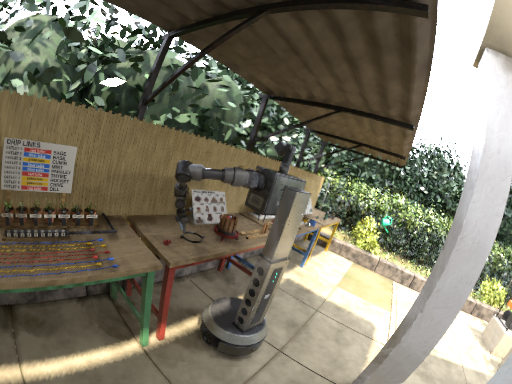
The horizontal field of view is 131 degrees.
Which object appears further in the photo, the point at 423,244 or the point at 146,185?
the point at 423,244

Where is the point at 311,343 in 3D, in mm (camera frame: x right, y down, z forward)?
(535, 1461, 1766)

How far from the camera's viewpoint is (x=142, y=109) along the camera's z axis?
1414 mm

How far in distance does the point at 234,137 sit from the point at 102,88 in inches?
82.49

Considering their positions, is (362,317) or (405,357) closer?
(405,357)

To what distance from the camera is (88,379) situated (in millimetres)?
724

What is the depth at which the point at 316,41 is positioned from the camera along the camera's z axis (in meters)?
1.04

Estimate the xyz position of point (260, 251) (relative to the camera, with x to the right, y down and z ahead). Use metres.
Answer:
(0.073, 0.963, 3.529)

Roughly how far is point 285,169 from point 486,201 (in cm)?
129.6

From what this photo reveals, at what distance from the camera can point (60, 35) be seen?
1374mm

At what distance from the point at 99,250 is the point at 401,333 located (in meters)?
1.89

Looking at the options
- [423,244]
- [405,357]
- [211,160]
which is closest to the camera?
[405,357]

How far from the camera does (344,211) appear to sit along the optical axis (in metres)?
6.03

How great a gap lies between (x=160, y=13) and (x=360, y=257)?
16.665ft

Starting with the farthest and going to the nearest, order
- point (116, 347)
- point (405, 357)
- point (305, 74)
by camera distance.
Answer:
point (305, 74) → point (116, 347) → point (405, 357)

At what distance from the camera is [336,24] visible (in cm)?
81.9

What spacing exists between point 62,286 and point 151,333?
94.2 cm

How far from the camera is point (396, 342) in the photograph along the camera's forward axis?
101.5 centimetres

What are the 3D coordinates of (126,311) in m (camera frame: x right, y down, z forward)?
(-1.073, 0.990, 1.450)

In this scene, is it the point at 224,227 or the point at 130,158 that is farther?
the point at 224,227

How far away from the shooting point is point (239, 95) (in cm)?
282.2

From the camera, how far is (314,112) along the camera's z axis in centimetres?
266.2

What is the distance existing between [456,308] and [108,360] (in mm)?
2195
